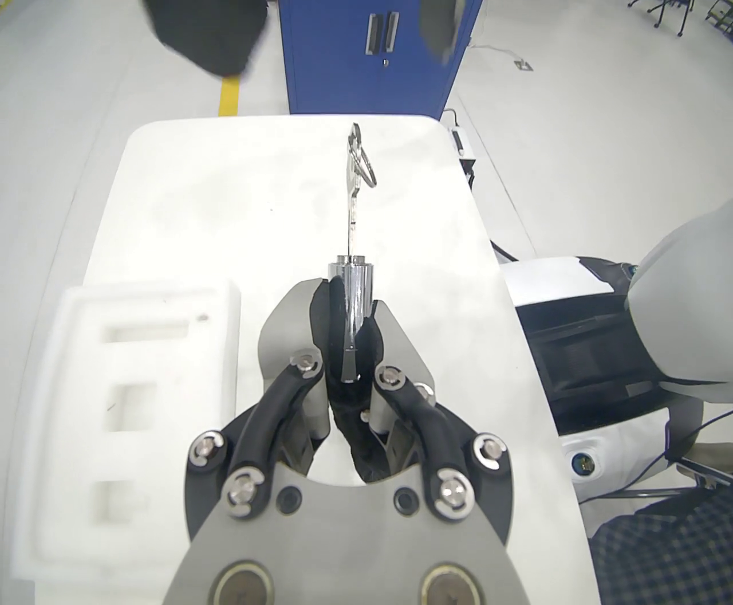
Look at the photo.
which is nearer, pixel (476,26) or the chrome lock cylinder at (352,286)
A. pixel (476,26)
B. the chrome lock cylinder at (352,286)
B.
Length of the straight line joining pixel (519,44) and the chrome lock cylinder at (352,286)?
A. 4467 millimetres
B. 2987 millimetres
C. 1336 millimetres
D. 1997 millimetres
B.
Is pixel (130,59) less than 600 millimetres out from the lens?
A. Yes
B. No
B.
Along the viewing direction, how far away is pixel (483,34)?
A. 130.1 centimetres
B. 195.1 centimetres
B.
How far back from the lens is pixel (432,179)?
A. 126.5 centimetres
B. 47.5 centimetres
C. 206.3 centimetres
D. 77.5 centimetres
B.
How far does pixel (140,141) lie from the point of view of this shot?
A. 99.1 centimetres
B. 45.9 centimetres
B.
